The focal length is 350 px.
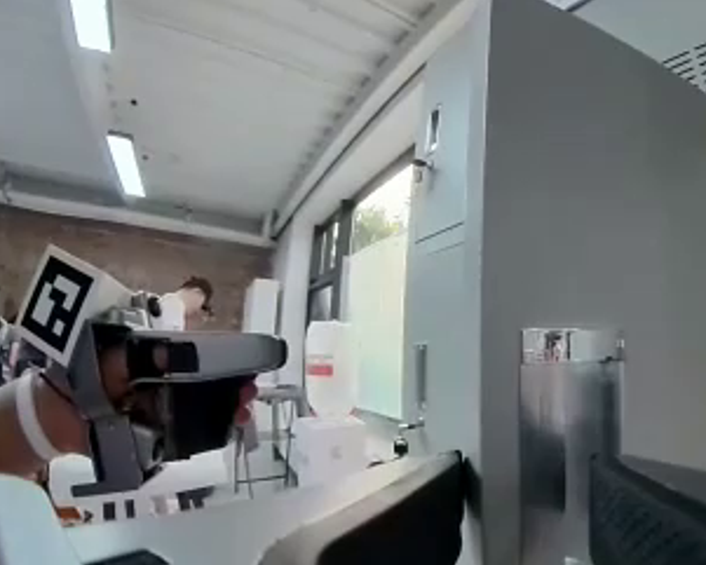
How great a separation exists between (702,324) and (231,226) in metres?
5.33

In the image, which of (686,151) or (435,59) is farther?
(435,59)

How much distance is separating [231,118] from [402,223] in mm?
1710

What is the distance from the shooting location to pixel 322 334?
76.69 inches

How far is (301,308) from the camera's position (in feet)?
14.33

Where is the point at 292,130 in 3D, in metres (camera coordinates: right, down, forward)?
(-0.573, -1.263, 3.082)

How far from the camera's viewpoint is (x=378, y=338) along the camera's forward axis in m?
2.71

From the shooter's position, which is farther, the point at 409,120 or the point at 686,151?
the point at 409,120

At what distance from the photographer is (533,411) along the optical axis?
0.09m

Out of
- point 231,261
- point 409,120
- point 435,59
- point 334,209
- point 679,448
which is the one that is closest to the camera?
point 679,448

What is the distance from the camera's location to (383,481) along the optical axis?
87mm

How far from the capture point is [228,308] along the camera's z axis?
497.7cm

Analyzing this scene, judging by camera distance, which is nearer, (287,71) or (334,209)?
(287,71)

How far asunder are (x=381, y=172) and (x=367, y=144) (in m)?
0.42

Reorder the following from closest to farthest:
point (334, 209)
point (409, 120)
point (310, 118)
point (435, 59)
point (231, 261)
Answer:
point (435, 59)
point (409, 120)
point (310, 118)
point (334, 209)
point (231, 261)

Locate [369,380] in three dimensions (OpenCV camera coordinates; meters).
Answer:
(0.101, 0.761, 2.812)

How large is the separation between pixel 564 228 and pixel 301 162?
377.6 cm

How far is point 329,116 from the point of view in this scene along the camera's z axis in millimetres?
2803

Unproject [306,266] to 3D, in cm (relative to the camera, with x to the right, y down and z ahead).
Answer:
(-55.4, -19.1, 446.5)

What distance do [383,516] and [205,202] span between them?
5.30 meters

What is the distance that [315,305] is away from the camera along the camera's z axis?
4336mm

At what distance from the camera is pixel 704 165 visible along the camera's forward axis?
0.10 m

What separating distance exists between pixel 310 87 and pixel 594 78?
2752 mm
